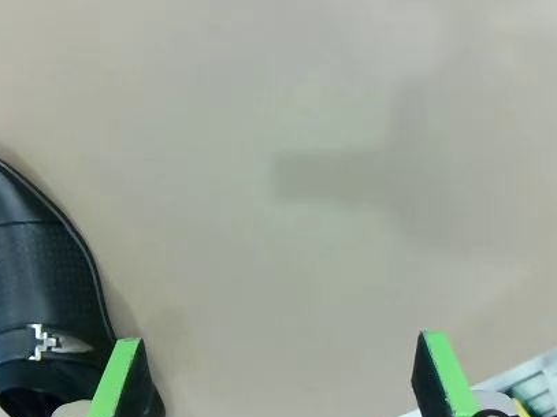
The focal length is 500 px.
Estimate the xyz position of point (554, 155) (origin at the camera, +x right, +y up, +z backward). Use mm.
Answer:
(173, 33, -277)

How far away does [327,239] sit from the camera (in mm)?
319

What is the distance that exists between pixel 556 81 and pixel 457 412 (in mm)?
247

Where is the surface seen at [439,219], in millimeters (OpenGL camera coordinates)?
(102, -7, -302)

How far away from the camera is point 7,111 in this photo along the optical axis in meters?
0.336

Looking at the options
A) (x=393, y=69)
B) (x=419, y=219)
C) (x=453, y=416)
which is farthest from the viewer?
(x=419, y=219)

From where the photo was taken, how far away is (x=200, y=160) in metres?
0.320

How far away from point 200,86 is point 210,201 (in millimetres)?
76

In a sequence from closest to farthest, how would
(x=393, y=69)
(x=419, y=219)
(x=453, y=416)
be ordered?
(x=453, y=416) < (x=393, y=69) < (x=419, y=219)

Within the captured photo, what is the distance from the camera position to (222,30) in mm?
294

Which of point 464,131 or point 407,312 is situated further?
point 407,312

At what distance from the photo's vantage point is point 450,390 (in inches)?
4.04

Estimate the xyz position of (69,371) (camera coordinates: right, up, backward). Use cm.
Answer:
(-13.9, -10.9, -29.8)

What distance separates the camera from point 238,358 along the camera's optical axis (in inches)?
14.06

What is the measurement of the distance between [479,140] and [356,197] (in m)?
0.085

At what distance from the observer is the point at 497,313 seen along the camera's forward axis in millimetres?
313

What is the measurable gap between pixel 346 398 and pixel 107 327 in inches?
7.25

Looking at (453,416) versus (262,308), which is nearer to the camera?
(453,416)

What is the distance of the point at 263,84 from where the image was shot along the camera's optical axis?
299 mm

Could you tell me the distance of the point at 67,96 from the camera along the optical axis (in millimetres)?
324

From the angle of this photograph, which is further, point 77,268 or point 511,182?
point 77,268

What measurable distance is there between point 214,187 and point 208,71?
7.6cm

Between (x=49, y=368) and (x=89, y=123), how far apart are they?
16.9 centimetres
